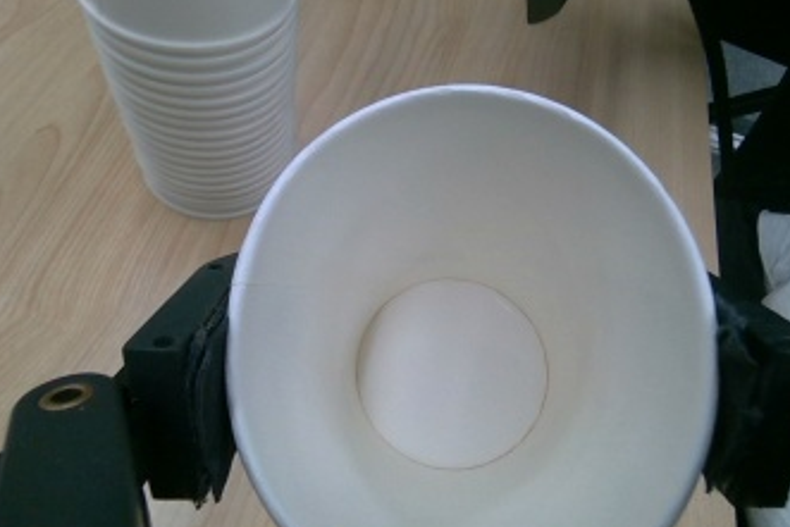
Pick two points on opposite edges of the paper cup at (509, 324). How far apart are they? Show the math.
Physical size ≈ 7.1 cm
Opposite edges: (230, 324), (712, 324)
Apparent size = 712 - 230 = 482 px
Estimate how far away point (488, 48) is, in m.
0.34
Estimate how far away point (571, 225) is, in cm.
9.2
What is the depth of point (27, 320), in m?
0.20
